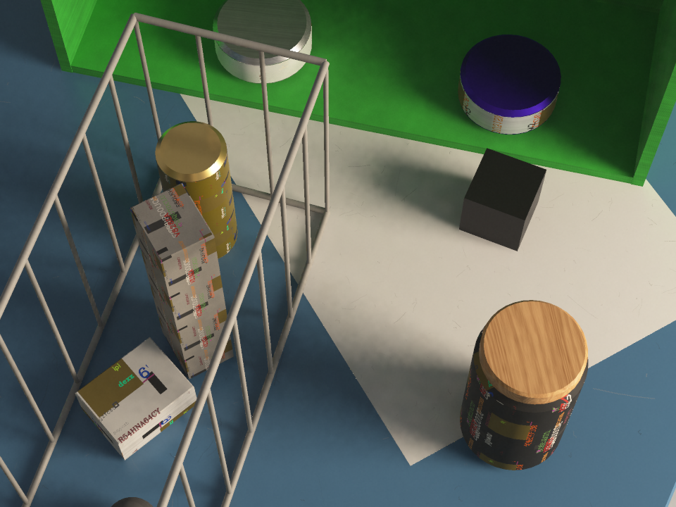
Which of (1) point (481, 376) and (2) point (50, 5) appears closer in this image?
(1) point (481, 376)

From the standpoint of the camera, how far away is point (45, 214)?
0.888m

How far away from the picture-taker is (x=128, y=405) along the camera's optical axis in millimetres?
1017

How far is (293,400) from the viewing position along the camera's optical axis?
3.466ft

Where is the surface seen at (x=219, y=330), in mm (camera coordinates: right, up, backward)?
(-89, -58, -1021)

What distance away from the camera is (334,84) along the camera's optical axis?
3.885 feet

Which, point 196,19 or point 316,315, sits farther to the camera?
point 196,19

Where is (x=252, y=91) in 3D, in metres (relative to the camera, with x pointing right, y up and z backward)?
(-0.074, 0.141, -1.180)

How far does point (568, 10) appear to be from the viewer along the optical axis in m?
1.222

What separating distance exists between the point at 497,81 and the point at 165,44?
29.6 cm

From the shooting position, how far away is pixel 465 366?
1.070 m

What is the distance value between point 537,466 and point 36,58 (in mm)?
565

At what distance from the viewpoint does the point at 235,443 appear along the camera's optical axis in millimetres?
1039

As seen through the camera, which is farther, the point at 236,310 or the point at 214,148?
the point at 214,148

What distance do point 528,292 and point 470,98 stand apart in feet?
0.563

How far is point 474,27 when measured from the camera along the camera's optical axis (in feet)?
3.980

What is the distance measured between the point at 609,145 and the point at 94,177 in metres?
0.445
